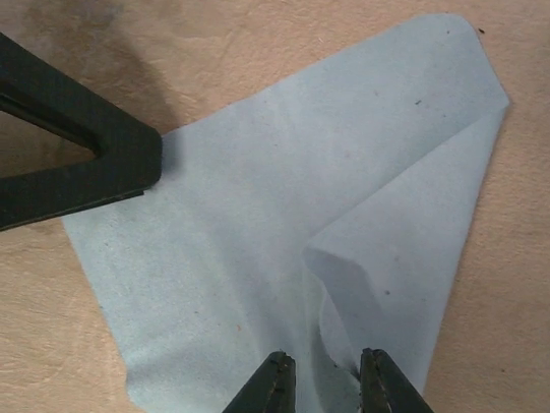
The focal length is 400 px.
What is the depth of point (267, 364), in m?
0.084
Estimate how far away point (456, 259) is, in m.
0.113
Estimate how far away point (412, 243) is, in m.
0.113
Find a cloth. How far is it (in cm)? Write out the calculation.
Pixel: (306, 177)
Opposite edges: (127, 373), (475, 207)
Size in the image = √((475 - 127)² + (373 - 207)²) = 386 px
True size ≈ 11.3 cm
Depth = focal length · true size / size in the image = 400 · 11.3 / 386 = 11.7 cm
